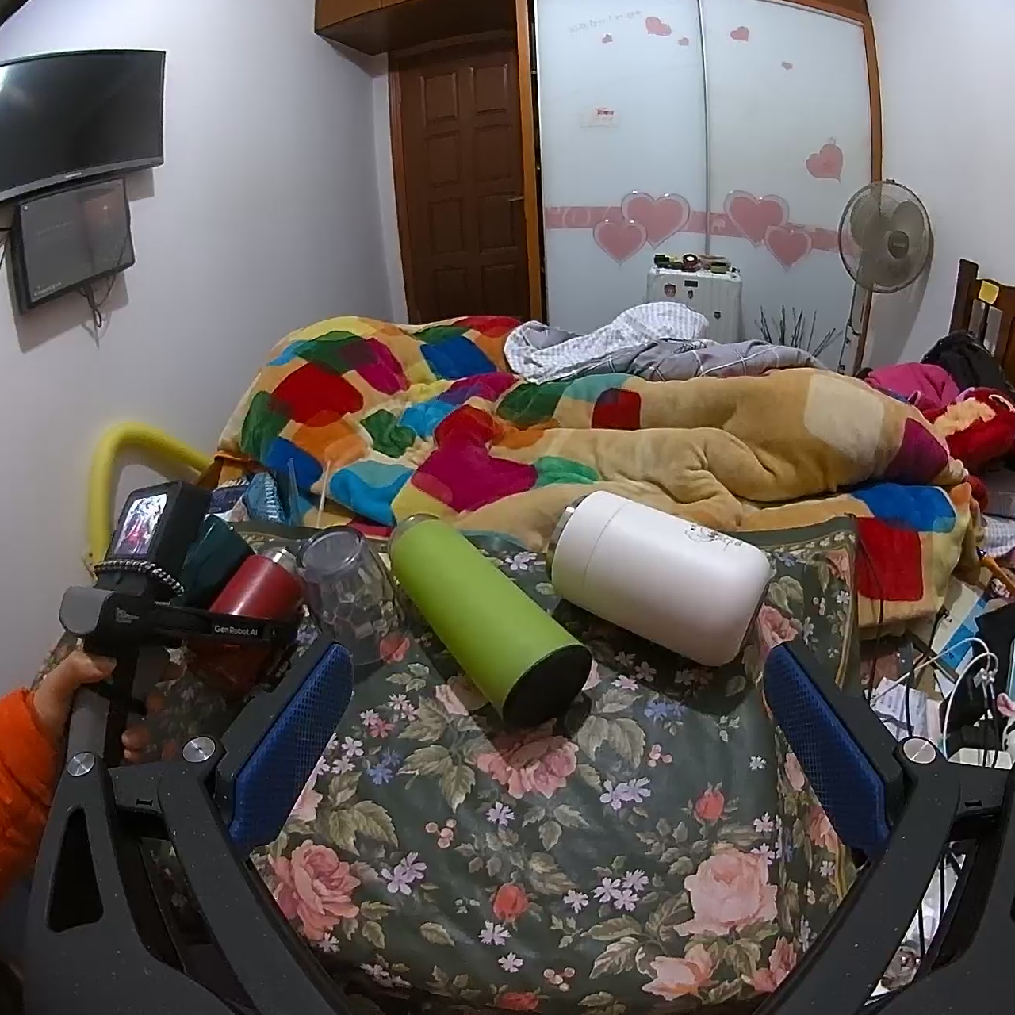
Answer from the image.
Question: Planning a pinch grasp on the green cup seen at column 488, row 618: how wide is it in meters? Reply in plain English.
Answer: Side to side, the width of the green cup seen at column 488, row 618 is about 0.061 m.

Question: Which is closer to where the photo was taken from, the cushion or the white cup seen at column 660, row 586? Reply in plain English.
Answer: Between the cushion and the white cup seen at column 660, row 586, the one more in the foreground is the cushion.

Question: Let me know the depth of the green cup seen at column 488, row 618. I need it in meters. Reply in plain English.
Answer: The depth of the green cup seen at column 488, row 618 is 0.286 m.

